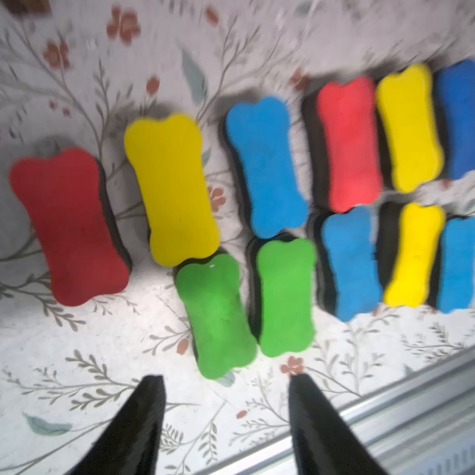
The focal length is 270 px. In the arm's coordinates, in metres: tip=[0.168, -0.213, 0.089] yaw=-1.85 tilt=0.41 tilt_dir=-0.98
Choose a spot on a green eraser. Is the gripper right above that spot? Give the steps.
Green eraser: at (205, 282)
Where the gripper would land: (194, 316)
Gap right in the image: about 0.007 m
Gap up in the image: about 0.018 m
Image right, in the arm's axes = (cos(yaw), sin(yaw)) = (cos(-1.85), sin(-1.85)) = (-0.276, -0.961)
Image up, in the arm's axes = (-sin(yaw), cos(yaw)) = (0.961, -0.276)
Move = gap right * image right + gap up * image up = 0.007 * (-0.276, -0.961) + 0.018 * (0.961, -0.276) = (0.015, -0.012) m
Goal = tip + move = (0.168, -0.213) + (0.015, -0.012) = (0.183, -0.225) m
Length of the move = sqrt(0.015^2 + (-0.012)^2) = 0.019 m
Lined up (within 0.02 m)? 0.019 < 0.02, so yes
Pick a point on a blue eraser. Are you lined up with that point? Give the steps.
Blue eraser: at (258, 124)
Where the gripper would land: (194, 316)
Gap right in the image: about 0.036 m
Gap up in the image: about 0.098 m
Image right, in the arm's axes = (cos(yaw), sin(yaw)) = (cos(-1.85), sin(-1.85)) = (-0.276, -0.961)
Image up, in the arm's axes = (-sin(yaw), cos(yaw)) = (0.961, -0.276)
Move = gap right * image right + gap up * image up = 0.036 * (-0.276, -0.961) + 0.098 * (0.961, -0.276) = (0.084, -0.062) m
Goal = tip + move = (0.168, -0.213) + (0.084, -0.062) = (0.252, -0.275) m
Length of the move = sqrt(0.084^2 + (-0.062)^2) = 0.104 m
Lined up (within 0.02 m)? 0.104 >= 0.02, so no
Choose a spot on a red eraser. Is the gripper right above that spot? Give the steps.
Red eraser: at (57, 187)
Where the gripper would land: (194, 316)
Gap right in the image: about -0.062 m
Gap up in the image: about 0.067 m
Image right, in the arm's axes = (cos(yaw), sin(yaw)) = (cos(-1.85), sin(-1.85)) = (-0.276, -0.961)
Image up, in the arm's axes = (-sin(yaw), cos(yaw)) = (0.961, -0.276)
Move = gap right * image right + gap up * image up = -0.062 * (-0.276, -0.961) + 0.067 * (0.961, -0.276) = (0.081, 0.041) m
Goal = tip + move = (0.168, -0.213) + (0.081, 0.041) = (0.249, -0.172) m
Length of the move = sqrt(0.081^2 + 0.041^2) = 0.091 m
Lined up (within 0.02 m)? 0.091 >= 0.02, so no
